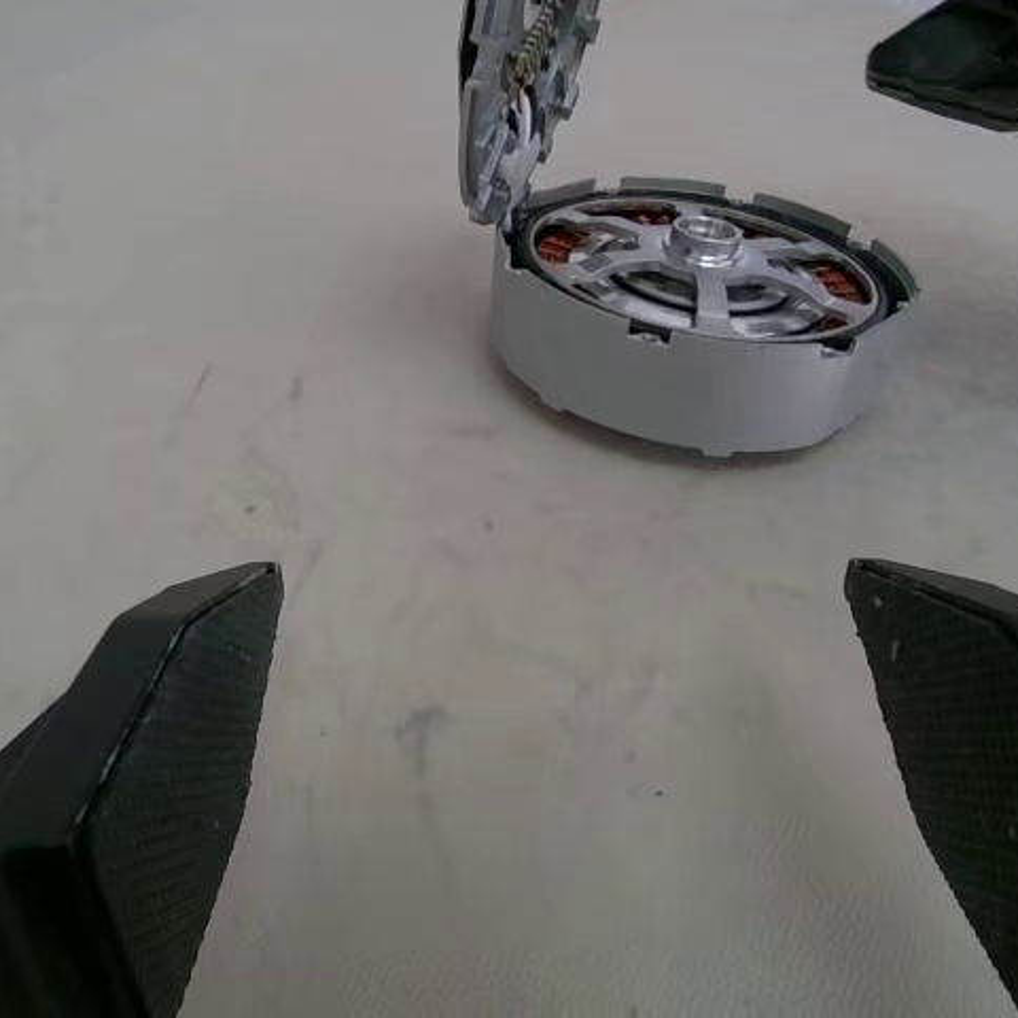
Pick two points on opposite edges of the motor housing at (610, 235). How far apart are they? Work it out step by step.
Actual span ≈ 10.6 cm
Edge pixels: (459, 106), (839, 429)
Apparent span = √((839 - 459)² + (429 - 106)²) = 499 px
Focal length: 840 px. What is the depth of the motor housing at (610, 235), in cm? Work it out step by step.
Depth = focal length × actual span / apparent span = 840 × 10.6 / 499 = 17.8 cm
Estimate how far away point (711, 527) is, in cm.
15.9
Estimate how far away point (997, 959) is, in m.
0.072
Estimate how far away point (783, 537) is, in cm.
15.8
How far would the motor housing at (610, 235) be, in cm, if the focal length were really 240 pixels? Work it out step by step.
Depth = focal length × actual span / apparent span = 240 × 10.6 / 499 = 5.1 cm
